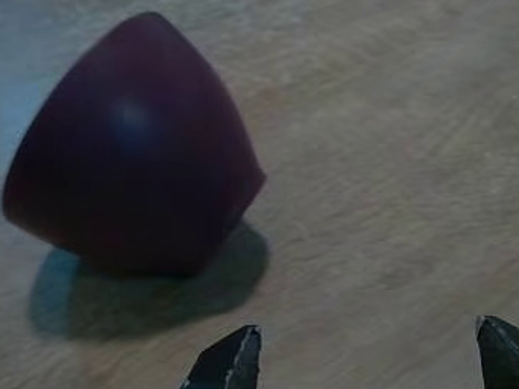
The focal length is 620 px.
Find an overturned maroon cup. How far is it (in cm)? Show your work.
Pixel: (132, 146)
Opposite edges: (50, 94), (238, 223)
Span in the image = sqrt((238 - 50)^2 + (223 - 94)^2) = 228 px
Actual span ≈ 7.0 cm
Depth = focal length * actual span / span in the image = 620 * 7.0 / 228 = 19.0 cm
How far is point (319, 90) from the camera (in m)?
0.323
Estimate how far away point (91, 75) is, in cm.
18.3
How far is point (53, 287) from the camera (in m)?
0.223
